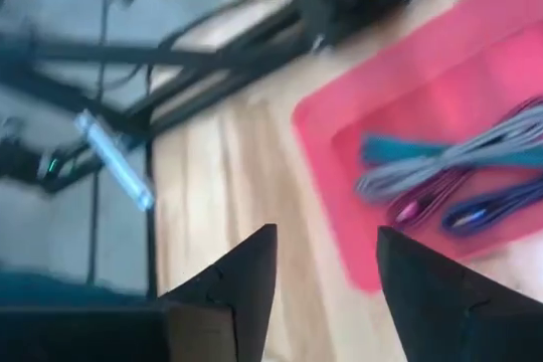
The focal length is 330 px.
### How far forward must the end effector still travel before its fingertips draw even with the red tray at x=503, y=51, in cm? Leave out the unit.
22.6

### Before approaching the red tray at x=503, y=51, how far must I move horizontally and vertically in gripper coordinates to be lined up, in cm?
right: 17.9; up: 6.3

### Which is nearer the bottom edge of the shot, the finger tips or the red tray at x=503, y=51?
the finger tips

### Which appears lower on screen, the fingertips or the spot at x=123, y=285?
the spot at x=123, y=285

